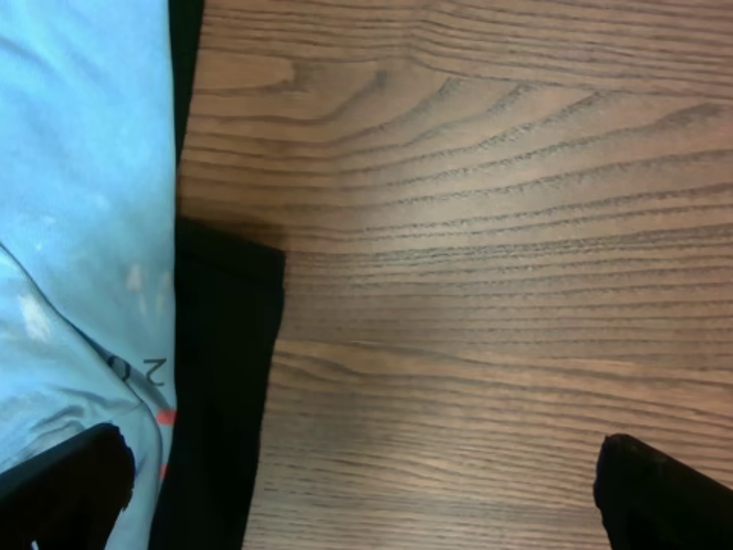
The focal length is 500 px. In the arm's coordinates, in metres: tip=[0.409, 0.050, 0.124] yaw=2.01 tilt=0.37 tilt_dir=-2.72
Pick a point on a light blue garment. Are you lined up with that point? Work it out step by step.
Light blue garment: pixel (23, 145)
Going straight down, the gripper lands at: (359, 325)
Gap right in the image ≈ -0.139 m
Gap up in the image ≈ 0.076 m
Image right, in the arm's axes = (cos(yaw), sin(yaw)) = (cos(2.01), sin(2.01)) = (-0.425, 0.905)
Image up, in the arm's axes = (-sin(yaw), cos(yaw)) = (-0.905, -0.425)
Move = gap right · image right + gap up · image up = -0.139 · (-0.425, 0.905) + 0.076 · (-0.905, -0.425) = (-0.010, -0.158) m
New position = tip + move = (0.409, 0.050) + (-0.010, -0.158) = (0.399, -0.108) m
Length of the move = √((-0.010)² + (-0.158)²) = 0.158 m
Lined up (within 0.02 m)? 0.158 ≥ 0.02, so no
